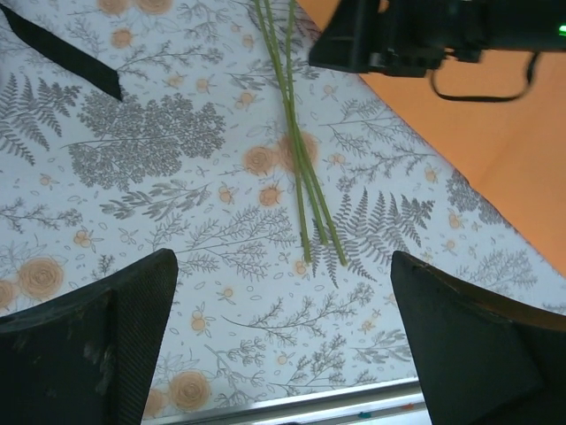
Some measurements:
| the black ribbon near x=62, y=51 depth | 34.2 cm |
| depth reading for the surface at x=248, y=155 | 36.3 cm |
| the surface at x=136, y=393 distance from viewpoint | 11.1 cm |
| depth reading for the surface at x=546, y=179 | 40.7 cm |
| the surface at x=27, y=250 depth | 33.1 cm |
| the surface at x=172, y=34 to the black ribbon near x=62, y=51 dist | 10.9 cm |
